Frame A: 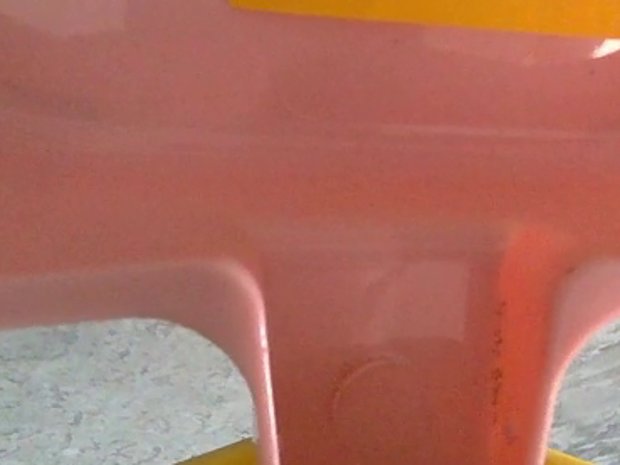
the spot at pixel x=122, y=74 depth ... 82 millimetres
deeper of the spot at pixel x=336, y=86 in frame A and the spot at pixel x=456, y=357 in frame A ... The spot at pixel x=336, y=86 in frame A
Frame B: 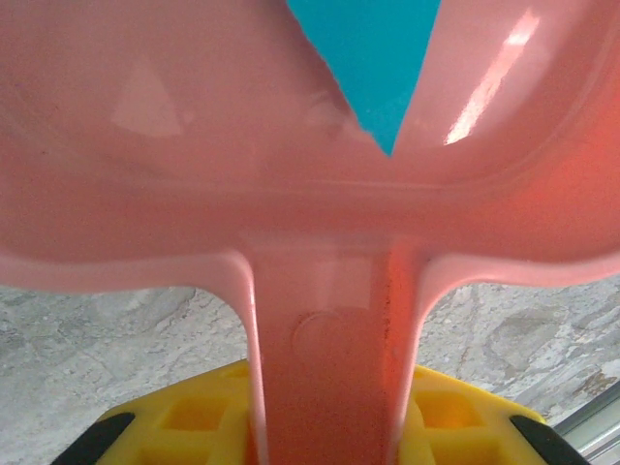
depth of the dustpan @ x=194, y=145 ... 82 millimetres
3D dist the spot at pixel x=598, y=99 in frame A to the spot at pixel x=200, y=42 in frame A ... 50 millimetres
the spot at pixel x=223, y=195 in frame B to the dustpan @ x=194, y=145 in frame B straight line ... 13 millimetres
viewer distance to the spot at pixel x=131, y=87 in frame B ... 78 millimetres
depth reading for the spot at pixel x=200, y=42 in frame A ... 81 millimetres
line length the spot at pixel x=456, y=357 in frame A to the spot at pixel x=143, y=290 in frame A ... 26 millimetres
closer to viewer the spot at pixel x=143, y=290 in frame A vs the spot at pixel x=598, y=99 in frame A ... The spot at pixel x=143, y=290 in frame A
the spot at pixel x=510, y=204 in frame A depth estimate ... 64 millimetres
